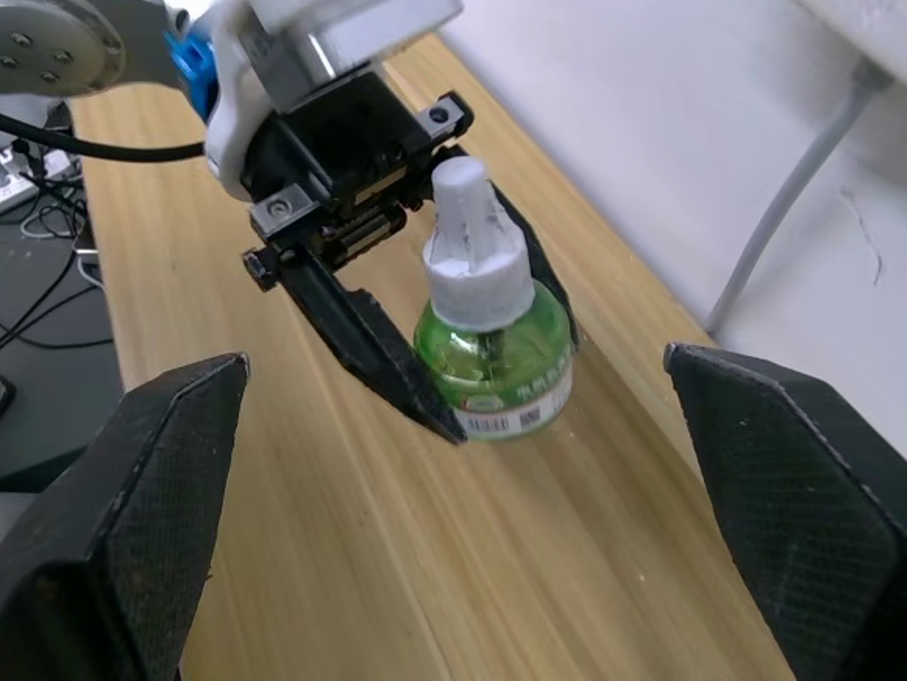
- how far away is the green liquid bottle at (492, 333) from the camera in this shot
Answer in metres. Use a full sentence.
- Seen from the camera, the green liquid bottle at (492, 333) lies at a depth of 0.163 m.
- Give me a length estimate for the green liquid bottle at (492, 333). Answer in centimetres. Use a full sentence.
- Along its longest axis, the green liquid bottle at (492, 333) measures 6.3 cm.
